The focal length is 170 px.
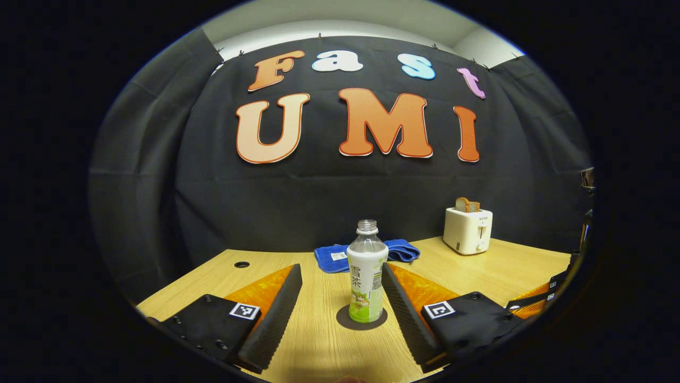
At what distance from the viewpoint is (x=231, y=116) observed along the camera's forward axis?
1.697 feet

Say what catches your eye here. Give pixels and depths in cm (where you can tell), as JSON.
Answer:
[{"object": "white toaster", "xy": [467, 230], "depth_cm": 41.7}, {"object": "water bottle", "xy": [367, 271]}, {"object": "dark round coaster", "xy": [362, 326]}, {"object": "table", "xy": [319, 340]}]

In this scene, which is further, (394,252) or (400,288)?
(394,252)

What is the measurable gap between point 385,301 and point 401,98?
725 millimetres

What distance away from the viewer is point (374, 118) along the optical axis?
52.4 cm

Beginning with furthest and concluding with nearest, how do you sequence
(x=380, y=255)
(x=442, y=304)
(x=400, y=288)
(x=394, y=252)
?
(x=394, y=252), (x=380, y=255), (x=400, y=288), (x=442, y=304)

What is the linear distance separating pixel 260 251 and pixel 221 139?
511 millimetres

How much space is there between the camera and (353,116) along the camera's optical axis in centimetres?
51.9

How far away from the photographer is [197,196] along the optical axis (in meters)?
0.494

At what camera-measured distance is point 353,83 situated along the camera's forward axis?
0.525 m

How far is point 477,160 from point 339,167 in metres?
0.616

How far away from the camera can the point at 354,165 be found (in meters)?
0.536

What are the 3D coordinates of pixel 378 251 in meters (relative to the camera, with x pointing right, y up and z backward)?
(0.045, -0.076, -0.185)

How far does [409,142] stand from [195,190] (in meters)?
0.841

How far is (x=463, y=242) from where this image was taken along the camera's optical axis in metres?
0.429

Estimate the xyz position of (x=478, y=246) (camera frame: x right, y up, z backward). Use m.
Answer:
(0.446, -0.190, -0.389)

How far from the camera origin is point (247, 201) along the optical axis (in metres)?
0.523

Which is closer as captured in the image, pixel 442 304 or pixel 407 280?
pixel 442 304
